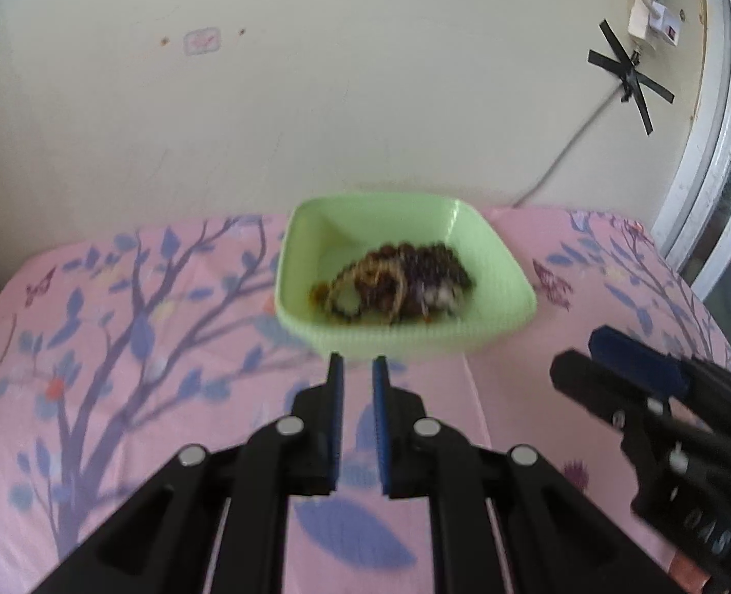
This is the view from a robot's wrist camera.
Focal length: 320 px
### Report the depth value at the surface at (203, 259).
Depth: 29.1cm.

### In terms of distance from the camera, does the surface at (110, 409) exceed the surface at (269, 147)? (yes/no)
No.

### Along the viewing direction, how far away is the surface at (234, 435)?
Its depth is about 17.0cm.

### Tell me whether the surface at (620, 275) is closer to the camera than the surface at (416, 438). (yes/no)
No.

